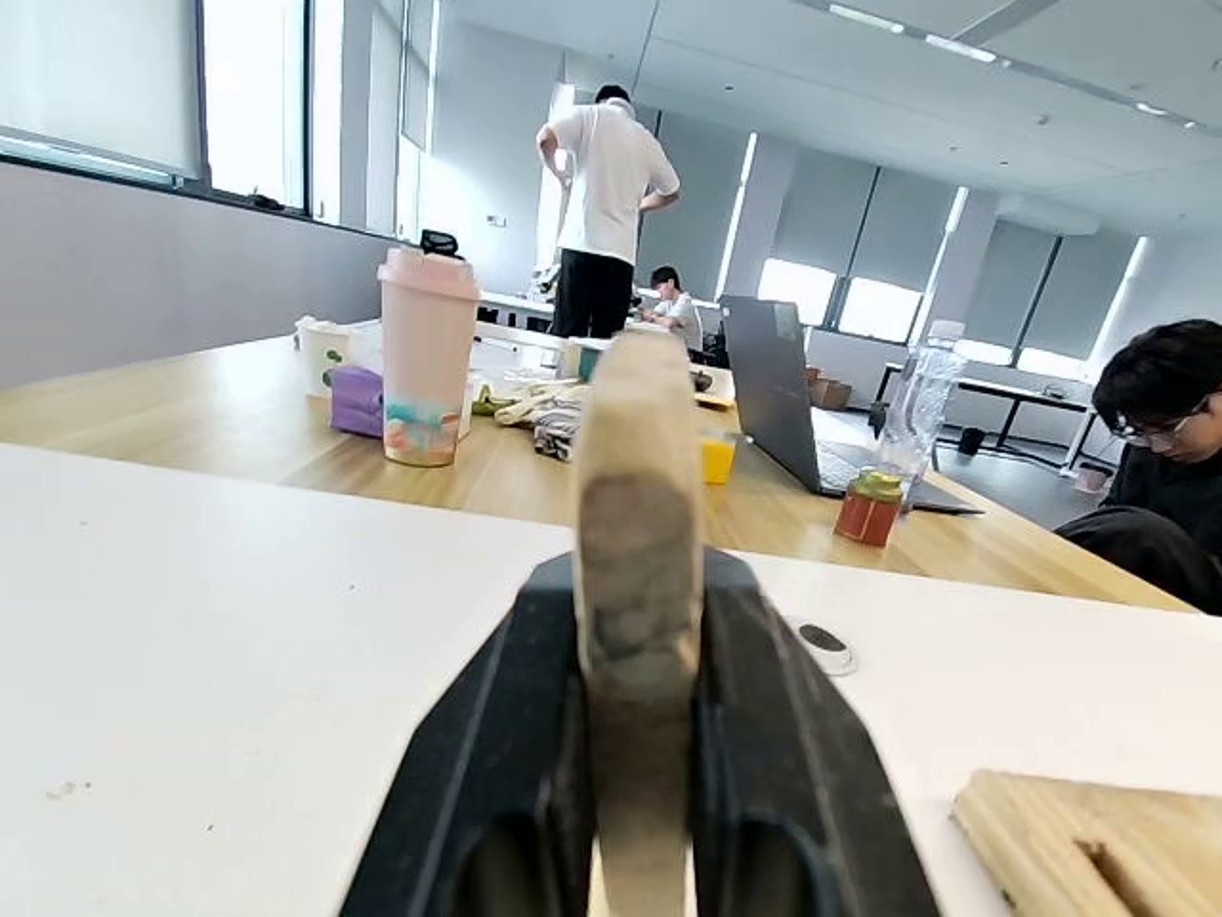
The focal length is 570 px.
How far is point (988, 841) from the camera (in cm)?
21.4
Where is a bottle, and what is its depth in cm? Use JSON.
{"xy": [930, 373], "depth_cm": 62.6}
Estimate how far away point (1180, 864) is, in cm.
19.6
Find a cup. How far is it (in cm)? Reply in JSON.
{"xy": [430, 295], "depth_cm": 50.0}
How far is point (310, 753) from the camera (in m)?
0.208
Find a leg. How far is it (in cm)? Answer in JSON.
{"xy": [1142, 543], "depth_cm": 81.5}
